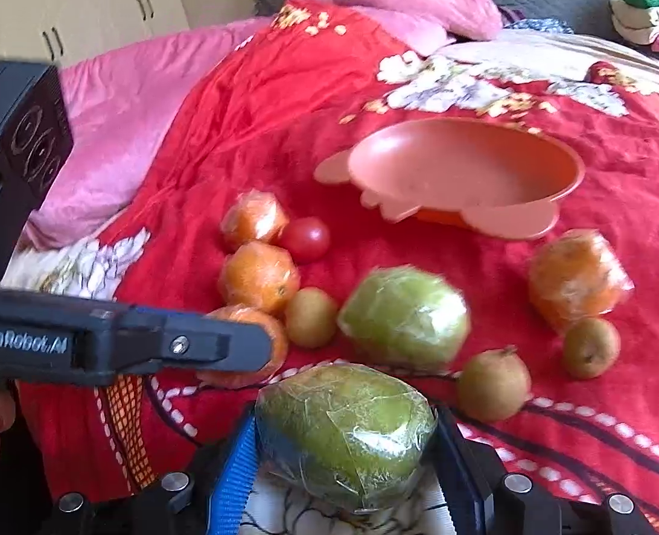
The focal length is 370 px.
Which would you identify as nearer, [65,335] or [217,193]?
[65,335]

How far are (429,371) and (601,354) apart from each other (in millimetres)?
70

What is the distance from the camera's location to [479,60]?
24.69 inches

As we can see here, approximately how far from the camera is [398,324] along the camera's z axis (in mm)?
132

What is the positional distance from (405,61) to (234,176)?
37.7cm

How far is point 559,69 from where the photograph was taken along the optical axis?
553 mm

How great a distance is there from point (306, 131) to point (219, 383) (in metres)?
0.272

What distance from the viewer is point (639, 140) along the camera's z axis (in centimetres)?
23.2

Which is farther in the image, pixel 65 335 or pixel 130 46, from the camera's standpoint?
pixel 130 46

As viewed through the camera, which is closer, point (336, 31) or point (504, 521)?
point (504, 521)

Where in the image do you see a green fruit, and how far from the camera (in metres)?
(344, 432), 0.087 metres

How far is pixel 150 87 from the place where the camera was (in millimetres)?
407

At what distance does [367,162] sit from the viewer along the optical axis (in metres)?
0.254

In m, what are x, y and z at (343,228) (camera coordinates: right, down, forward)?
(0.008, -0.024, 0.221)

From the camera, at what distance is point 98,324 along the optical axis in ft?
0.252

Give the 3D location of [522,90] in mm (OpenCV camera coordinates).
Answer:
(233, -229, 379)

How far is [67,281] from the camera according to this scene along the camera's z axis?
0.870ft

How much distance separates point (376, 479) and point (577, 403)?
3.27 inches
